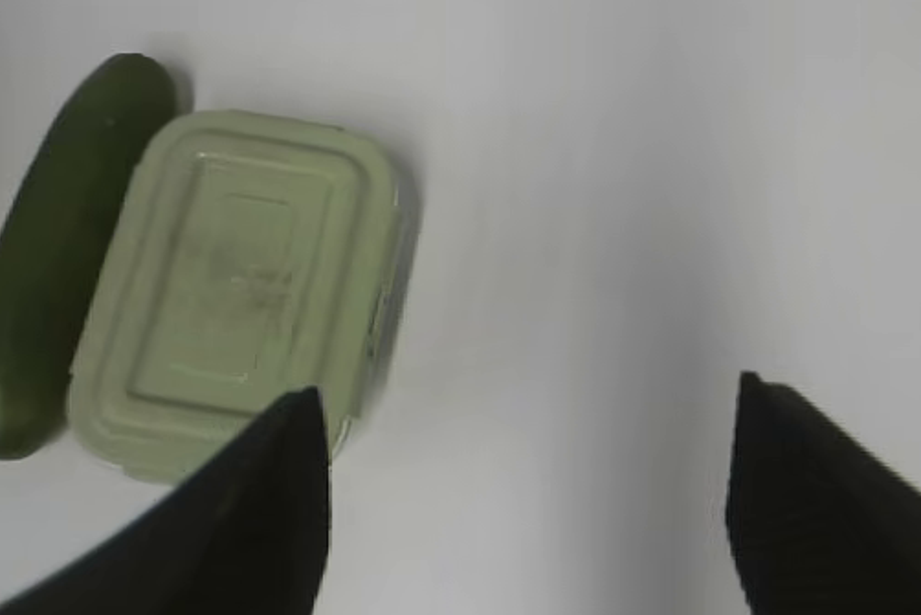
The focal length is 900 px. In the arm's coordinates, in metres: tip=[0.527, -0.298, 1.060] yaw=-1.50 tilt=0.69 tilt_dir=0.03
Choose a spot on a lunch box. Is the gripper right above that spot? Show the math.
Lunch box: at (235, 298)
Spot straight below the gripper: (497, 490)
Offset right in the picture ≈ -0.099 m
Offset up in the picture ≈ 0.069 m
Picture right, in the arm's axes = (cos(yaw), sin(yaw)) = (cos(-1.50), sin(-1.50)) = (0.071, -0.997)
Picture up, in the arm's axes = (-sin(yaw), cos(yaw)) = (0.997, 0.071)
Move = offset right × picture right + offset up × picture up = -0.099 × (0.071, -0.997) + 0.069 × (0.997, 0.071) = (0.062, 0.104) m
New position = tip + move = (0.527, -0.298) + (0.062, 0.104) = (0.589, -0.194) m
Distance to move = √(0.062² + 0.104²) = 0.121 m
Lined up (within 0.02 m)? 0.121 ≥ 0.02, so no
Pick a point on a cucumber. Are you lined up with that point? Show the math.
Cucumber: at (52, 248)
Spot straight below the gripper: (497, 490)
Offset right in the picture ≈ -0.176 m
Offset up in the picture ≈ 0.094 m
Picture right, in the arm's axes = (cos(yaw), sin(yaw)) = (cos(-1.50), sin(-1.50)) = (0.071, -0.997)
Picture up, in the arm's axes = (-sin(yaw), cos(yaw)) = (0.997, 0.071)
Move = offset right × picture right + offset up × picture up = -0.176 × (0.071, -0.997) + 0.094 × (0.997, 0.071) = (0.081, 0.182) m
New position = tip + move = (0.527, -0.298) + (0.081, 0.182) = (0.608, -0.116) m
Distance to move = √(0.081² + 0.182²) = 0.199 m
Lined up (within 0.02 m)? 0.199 ≥ 0.02, so no
